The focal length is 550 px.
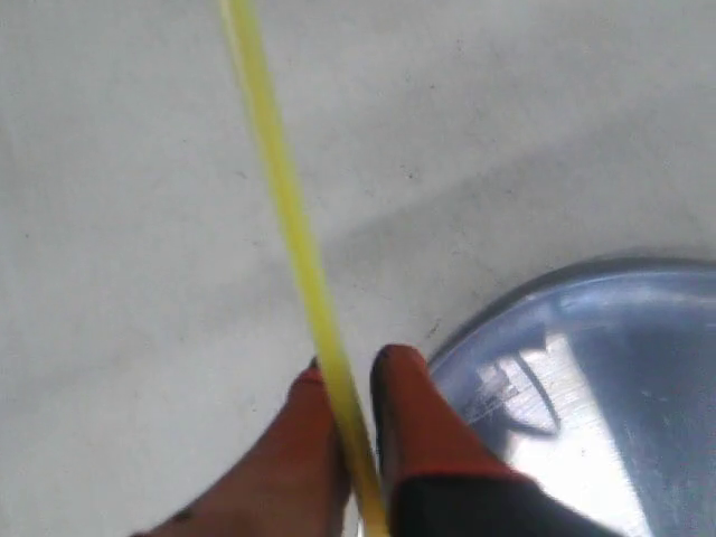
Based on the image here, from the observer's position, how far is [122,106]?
0.34 m

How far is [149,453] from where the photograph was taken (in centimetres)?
28.9

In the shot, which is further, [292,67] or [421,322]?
[292,67]

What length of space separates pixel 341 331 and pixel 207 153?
130 millimetres

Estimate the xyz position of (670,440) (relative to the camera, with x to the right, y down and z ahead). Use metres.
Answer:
(0.136, 0.085, 0.241)

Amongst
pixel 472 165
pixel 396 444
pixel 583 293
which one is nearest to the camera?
pixel 396 444

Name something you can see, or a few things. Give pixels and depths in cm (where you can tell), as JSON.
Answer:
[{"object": "plate", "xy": [605, 379], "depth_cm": 25.0}, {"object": "stick", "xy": [280, 201]}]

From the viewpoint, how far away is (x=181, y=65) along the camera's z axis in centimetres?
33.5

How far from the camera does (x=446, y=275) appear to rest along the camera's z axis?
0.28 meters

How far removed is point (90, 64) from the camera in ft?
1.14

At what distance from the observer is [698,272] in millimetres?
241

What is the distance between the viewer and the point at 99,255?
0.32 metres

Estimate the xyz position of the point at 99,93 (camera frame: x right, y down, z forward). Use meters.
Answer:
(-0.159, -0.093, 0.343)

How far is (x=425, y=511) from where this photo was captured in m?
0.06

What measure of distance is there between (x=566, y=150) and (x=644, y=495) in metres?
0.16

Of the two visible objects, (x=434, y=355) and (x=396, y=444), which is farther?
(x=434, y=355)

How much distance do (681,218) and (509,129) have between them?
9.1cm

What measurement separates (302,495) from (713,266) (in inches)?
9.53
